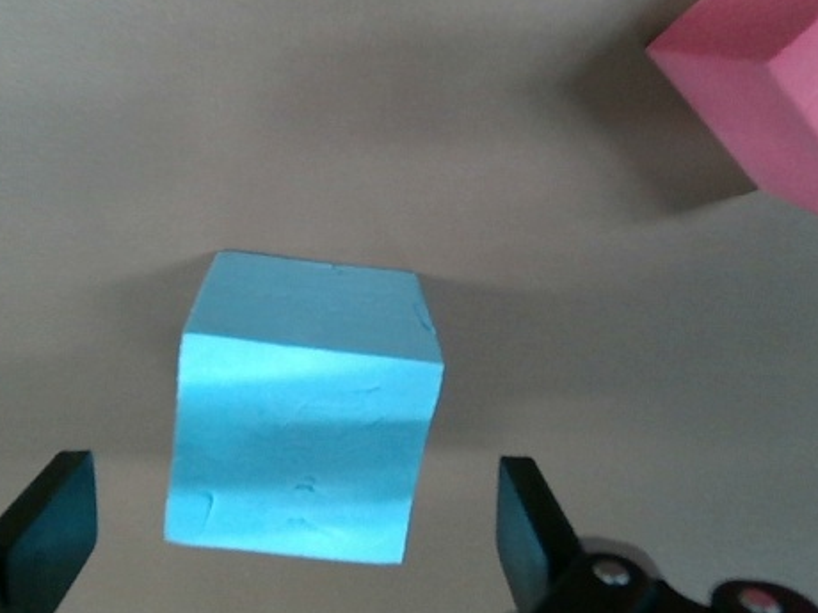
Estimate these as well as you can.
**Operator here: in the gripper camera, should I jog up or down to aim at the blue block seen at (310, 365)?**
up

**How far to the side of the end effector does the blue block seen at (310, 365) lie (centimeters)?**
0.2 centimeters to the right

